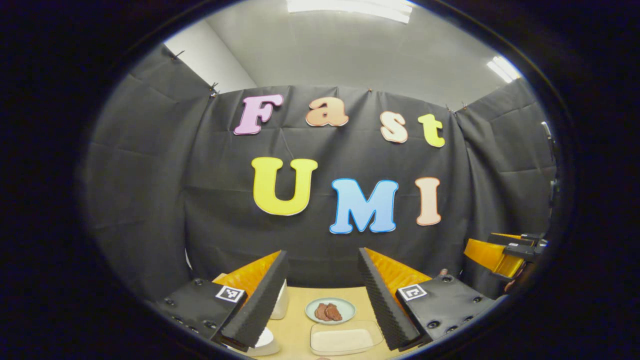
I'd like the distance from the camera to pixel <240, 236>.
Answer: 0.752 metres
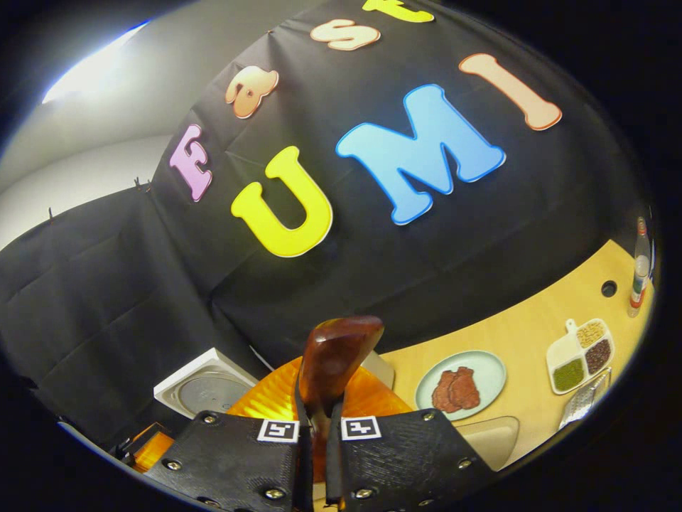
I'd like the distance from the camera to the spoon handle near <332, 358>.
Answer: 0.074 metres
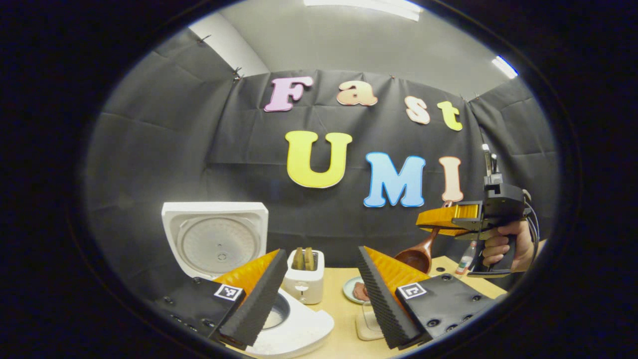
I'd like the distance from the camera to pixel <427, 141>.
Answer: 0.766 metres
